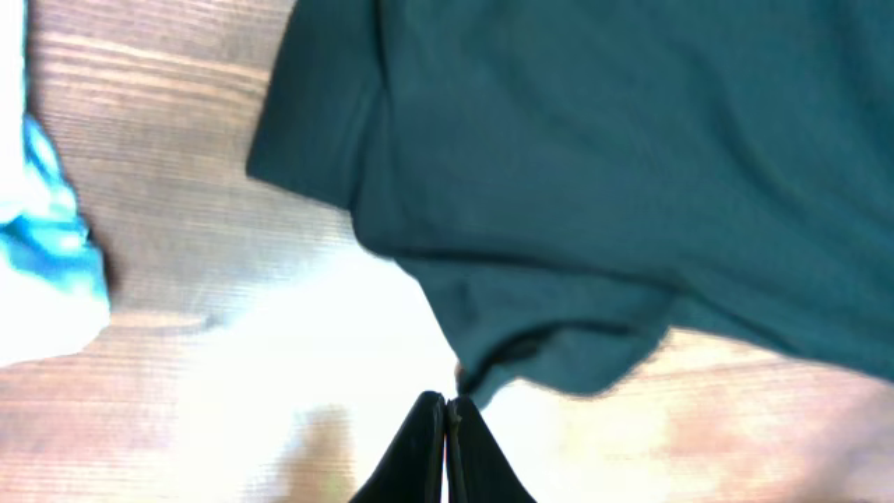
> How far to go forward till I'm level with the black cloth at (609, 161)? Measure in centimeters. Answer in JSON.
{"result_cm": 24.0}
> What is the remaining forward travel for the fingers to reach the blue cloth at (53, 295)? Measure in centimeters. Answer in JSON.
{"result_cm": 14.2}
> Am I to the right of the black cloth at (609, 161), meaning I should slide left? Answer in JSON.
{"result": false}
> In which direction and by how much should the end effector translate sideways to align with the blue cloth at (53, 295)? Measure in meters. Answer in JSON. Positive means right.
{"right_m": -0.219}
